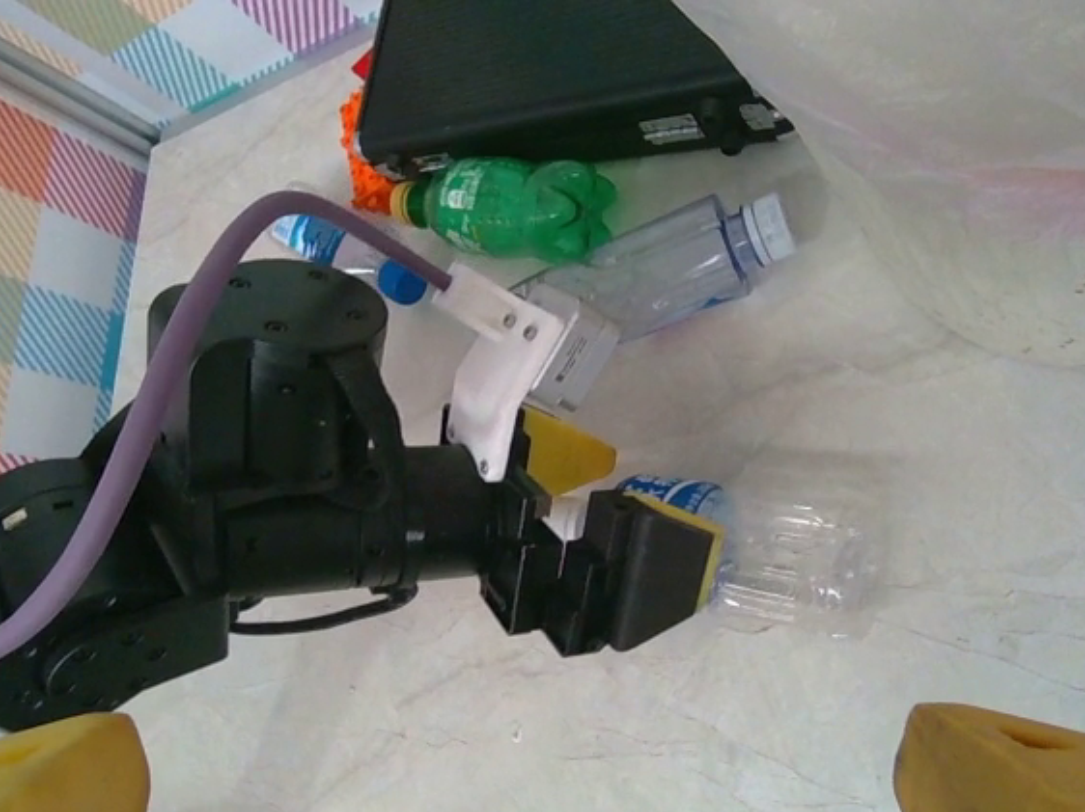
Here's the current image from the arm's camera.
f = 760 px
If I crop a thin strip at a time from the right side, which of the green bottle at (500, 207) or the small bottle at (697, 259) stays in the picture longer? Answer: the green bottle
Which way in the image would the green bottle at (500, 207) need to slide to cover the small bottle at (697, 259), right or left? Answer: right
